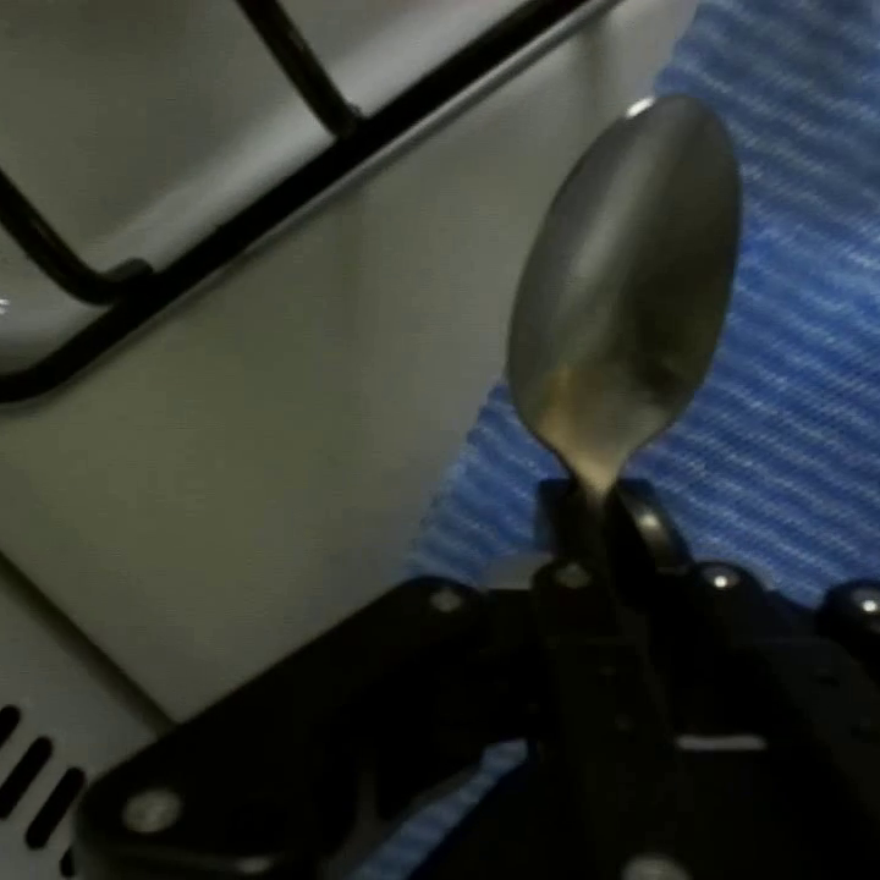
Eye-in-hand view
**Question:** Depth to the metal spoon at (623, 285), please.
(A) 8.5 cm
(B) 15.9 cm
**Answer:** B

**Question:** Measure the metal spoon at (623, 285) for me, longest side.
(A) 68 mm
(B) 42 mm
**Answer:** A

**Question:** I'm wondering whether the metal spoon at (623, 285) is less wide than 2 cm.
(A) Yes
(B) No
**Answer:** B

